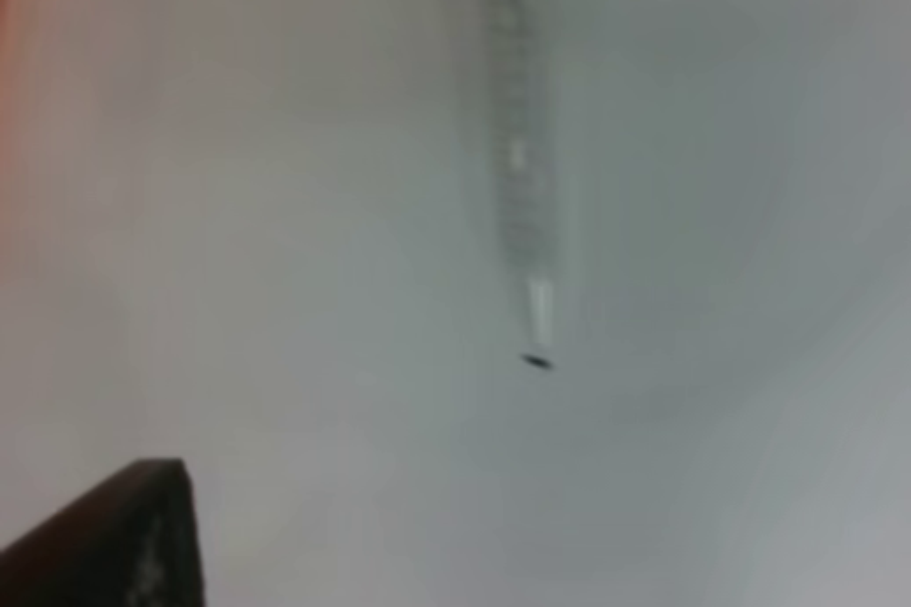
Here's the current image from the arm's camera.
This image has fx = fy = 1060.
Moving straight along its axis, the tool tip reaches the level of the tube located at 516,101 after 16.6 cm.
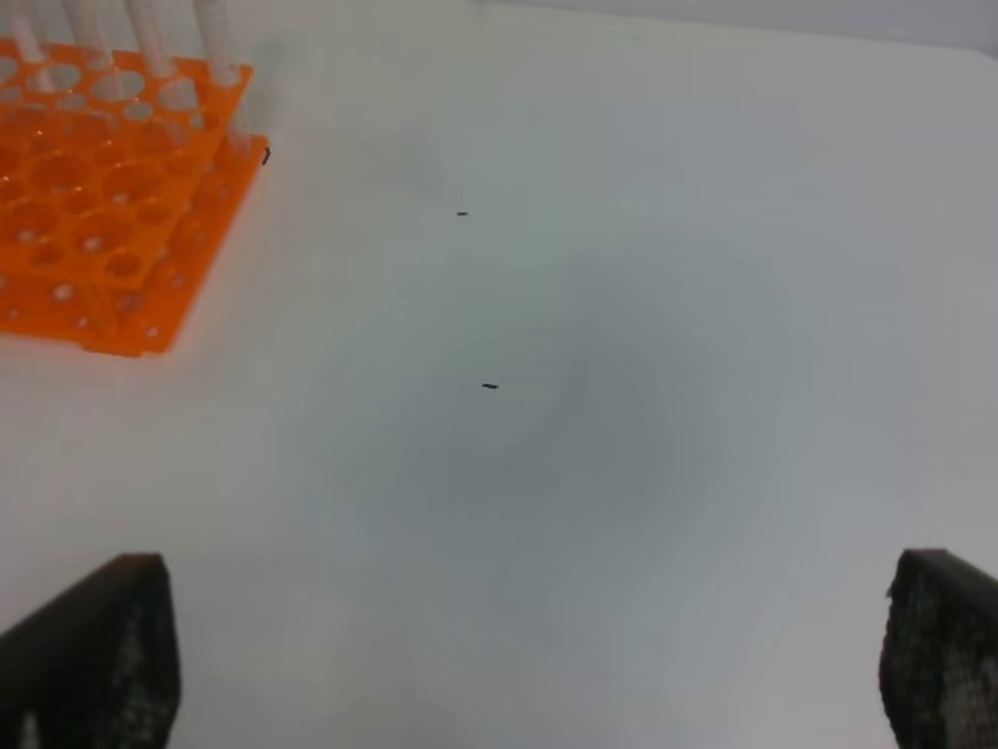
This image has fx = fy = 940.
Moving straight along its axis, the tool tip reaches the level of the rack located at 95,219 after 32.9 cm.
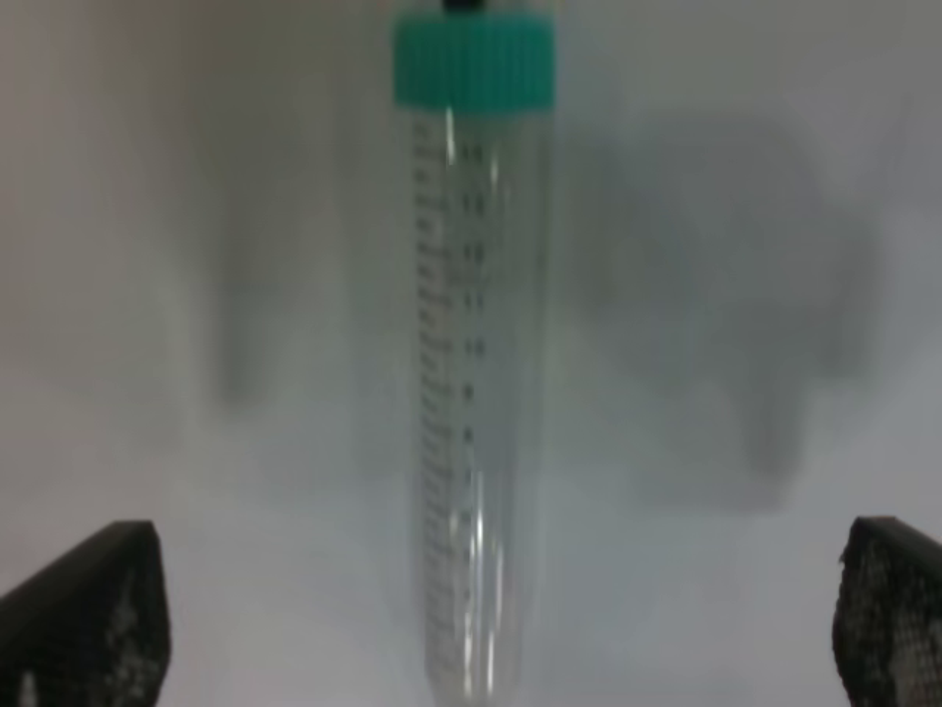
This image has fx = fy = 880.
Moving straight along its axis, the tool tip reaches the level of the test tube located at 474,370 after 2.4 cm.
